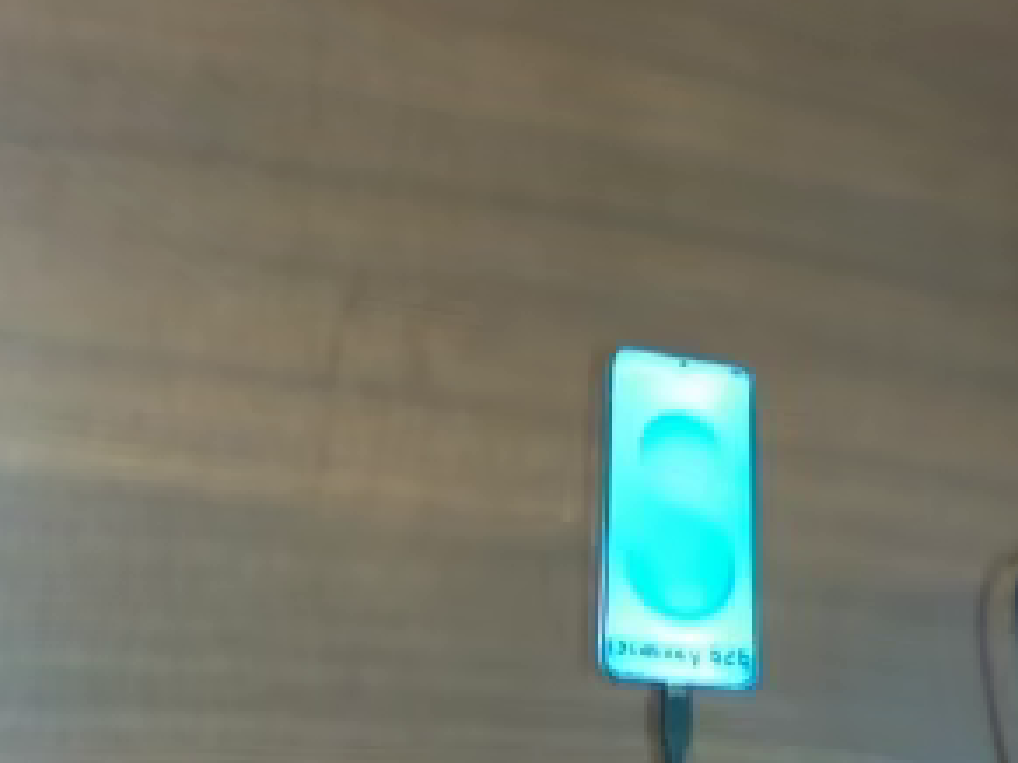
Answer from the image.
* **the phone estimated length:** 14.6 cm
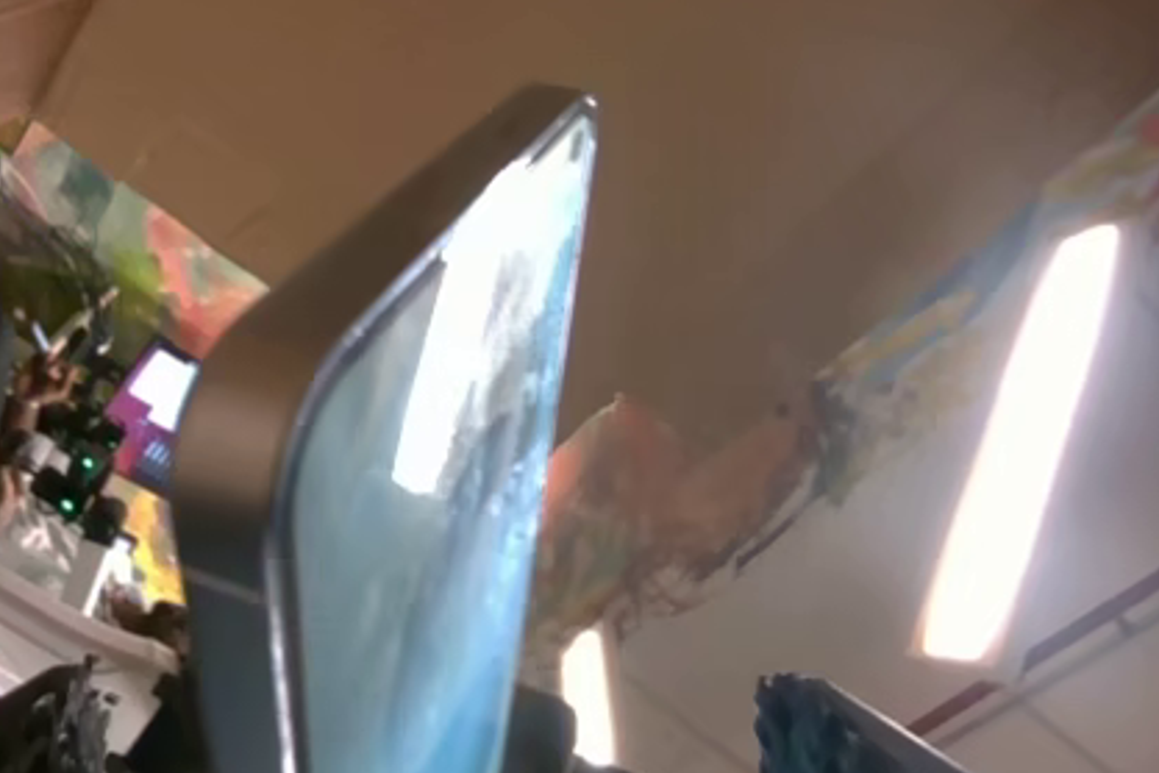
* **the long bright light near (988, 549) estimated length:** 111.2 cm
